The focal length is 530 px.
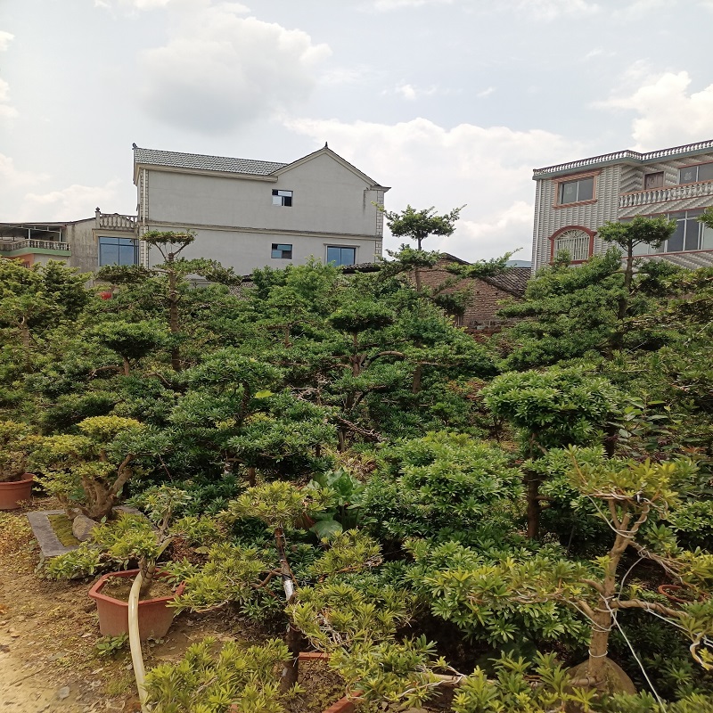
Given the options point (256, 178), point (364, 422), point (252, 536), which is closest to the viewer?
point (252, 536)

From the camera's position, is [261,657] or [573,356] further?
[573,356]

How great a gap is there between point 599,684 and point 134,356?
528 centimetres

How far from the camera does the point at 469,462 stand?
112 inches

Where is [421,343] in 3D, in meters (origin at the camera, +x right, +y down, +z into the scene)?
(0.83, -0.17, 6.82)

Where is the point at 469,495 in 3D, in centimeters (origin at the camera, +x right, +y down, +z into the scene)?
(57, 71, 270)

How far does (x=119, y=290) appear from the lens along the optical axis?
8570 millimetres

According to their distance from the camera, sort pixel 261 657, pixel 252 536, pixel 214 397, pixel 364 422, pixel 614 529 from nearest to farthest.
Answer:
pixel 614 529 → pixel 261 657 → pixel 252 536 → pixel 214 397 → pixel 364 422

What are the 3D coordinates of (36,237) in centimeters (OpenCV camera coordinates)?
(-1643, -612, 2728)

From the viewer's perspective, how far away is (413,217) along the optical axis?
1051 centimetres

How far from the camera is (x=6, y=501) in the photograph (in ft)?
19.2

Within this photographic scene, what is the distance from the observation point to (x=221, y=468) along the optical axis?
4.46 m

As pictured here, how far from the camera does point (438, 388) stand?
6352 mm

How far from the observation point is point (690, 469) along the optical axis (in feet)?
7.02

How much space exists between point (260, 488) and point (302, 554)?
60 centimetres

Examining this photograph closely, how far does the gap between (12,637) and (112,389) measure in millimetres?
2957

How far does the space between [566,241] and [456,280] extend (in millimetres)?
12268

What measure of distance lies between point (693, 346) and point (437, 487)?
2608 mm

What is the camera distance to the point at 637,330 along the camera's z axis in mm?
7750

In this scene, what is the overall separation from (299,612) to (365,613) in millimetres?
289

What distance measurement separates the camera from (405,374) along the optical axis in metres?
6.16

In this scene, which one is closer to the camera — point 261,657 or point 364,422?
point 261,657

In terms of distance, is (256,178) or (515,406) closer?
(515,406)
